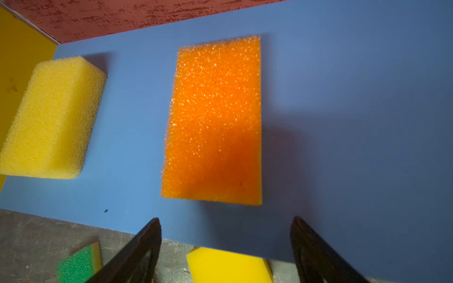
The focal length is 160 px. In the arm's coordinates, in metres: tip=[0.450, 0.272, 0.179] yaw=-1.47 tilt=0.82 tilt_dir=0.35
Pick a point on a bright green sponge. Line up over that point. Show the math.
Bright green sponge: pixel (79, 266)
Going straight down, the gripper lands at: (231, 224)
Gap right in the picture ~ -0.286 m
Gap up in the picture ~ -0.089 m
Picture right, in the arm's axes = (cos(yaw), sin(yaw)) = (cos(-1.47), sin(-1.47)) = (0.101, -0.995)
Picture up, in the arm's axes = (-sin(yaw), cos(yaw)) = (0.995, 0.101)
Move = gap right * picture right + gap up * picture up = -0.286 * (0.101, -0.995) + (-0.089) * (0.995, 0.101) = (-0.117, 0.276) m
Goal = tip + move = (0.450, 0.272) + (-0.117, 0.276) = (0.333, 0.548) m
Distance to move = sqrt((-0.117)**2 + 0.276**2) = 0.300 m
Already lined up (within 0.02 m)? 0.300 >= 0.02, so no
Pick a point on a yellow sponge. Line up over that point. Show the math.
Yellow sponge: pixel (48, 139)
Going straight down, the gripper lands at: (231, 224)
Gap right in the picture ~ -0.160 m
Gap up in the picture ~ 0.061 m
Picture right, in the arm's axes = (cos(yaw), sin(yaw)) = (cos(-1.47), sin(-1.47)) = (0.101, -0.995)
Picture up, in the arm's axes = (-sin(yaw), cos(yaw)) = (0.995, 0.101)
Move = gap right * picture right + gap up * picture up = -0.160 * (0.101, -0.995) + 0.061 * (0.995, 0.101) = (0.045, 0.165) m
Goal = tip + move = (0.450, 0.272) + (0.045, 0.165) = (0.495, 0.437) m
Distance to move = sqrt(0.045**2 + 0.165**2) = 0.171 m
Already lined up (within 0.02 m)? 0.171 >= 0.02, so no
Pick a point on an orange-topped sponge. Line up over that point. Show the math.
Orange-topped sponge: pixel (211, 169)
Going straight down, the gripper lands at: (231, 224)
Gap right in the picture ~ -0.010 m
Gap up in the picture ~ 0.034 m
Picture right, in the arm's axes = (cos(yaw), sin(yaw)) = (cos(-1.47), sin(-1.47)) = (0.101, -0.995)
Picture up, in the arm's axes = (-sin(yaw), cos(yaw)) = (0.995, 0.101)
Move = gap right * picture right + gap up * picture up = -0.010 * (0.101, -0.995) + 0.034 * (0.995, 0.101) = (0.033, 0.013) m
Goal = tip + move = (0.450, 0.272) + (0.033, 0.013) = (0.483, 0.285) m
Distance to move = sqrt(0.033**2 + 0.013**2) = 0.035 m
Already lined up (within 0.02 m)? 0.035 >= 0.02, so no
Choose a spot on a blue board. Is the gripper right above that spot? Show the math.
Blue board: pixel (357, 60)
Going straight down, the gripper lands at: (231, 224)
Gap right in the picture ~ 0.098 m
Gap up in the picture ~ 0.109 m
Picture right, in the arm's axes = (cos(yaw), sin(yaw)) = (cos(-1.47), sin(-1.47)) = (0.101, -0.995)
Picture up, in the arm's axes = (-sin(yaw), cos(yaw)) = (0.995, 0.101)
Move = gap right * picture right + gap up * picture up = 0.098 * (0.101, -0.995) + 0.109 * (0.995, 0.101) = (0.118, -0.087) m
Goal = tip + move = (0.450, 0.272) + (0.118, -0.087) = (0.568, 0.185) m
Distance to move = sqrt(0.118**2 + (-0.087)**2) = 0.147 m
Lined up (within 0.02 m)? 0.147 >= 0.02, so no
